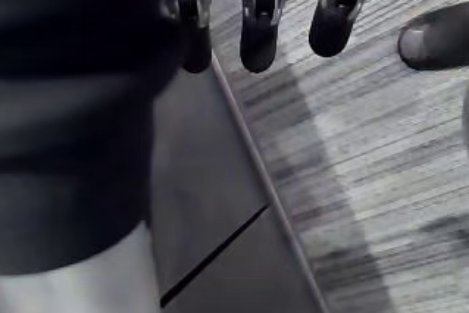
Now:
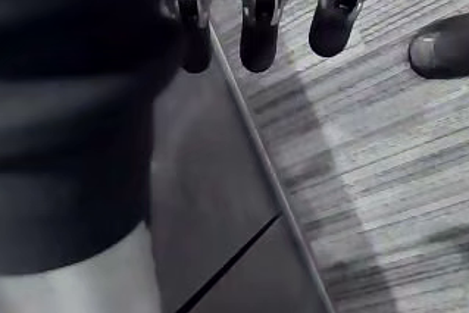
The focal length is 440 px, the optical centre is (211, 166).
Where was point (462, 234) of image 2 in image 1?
[451, 223]
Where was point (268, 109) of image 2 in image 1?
[260, 101]
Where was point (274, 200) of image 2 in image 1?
[263, 193]
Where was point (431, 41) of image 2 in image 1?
[420, 33]
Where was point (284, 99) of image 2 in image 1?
[276, 91]
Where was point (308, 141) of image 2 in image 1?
[300, 133]
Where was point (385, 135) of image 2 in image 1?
[377, 127]
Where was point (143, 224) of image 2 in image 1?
on the gripper
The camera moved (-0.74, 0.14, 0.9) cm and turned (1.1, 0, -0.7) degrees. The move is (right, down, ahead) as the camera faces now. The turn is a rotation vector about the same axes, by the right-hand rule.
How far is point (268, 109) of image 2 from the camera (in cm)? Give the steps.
Match in image 1: (260, 101)
Lens distortion: small
With the camera's turn undone = (260, 101) rotated by (-1.1, 0, 0.7) degrees = (261, 110)
Disparity in x = 261 - 268 = -7 px, too small to triangulate
Depth ≈ 61.3 cm
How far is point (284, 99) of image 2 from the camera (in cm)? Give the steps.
Match in image 1: (276, 91)
Lens distortion: small
With the camera's turn undone = (276, 91) rotated by (-1.1, 0, 0.7) degrees = (277, 100)
Disparity in x = 277 - 284 = -7 px, too small to triangulate
Depth ≈ 60.3 cm
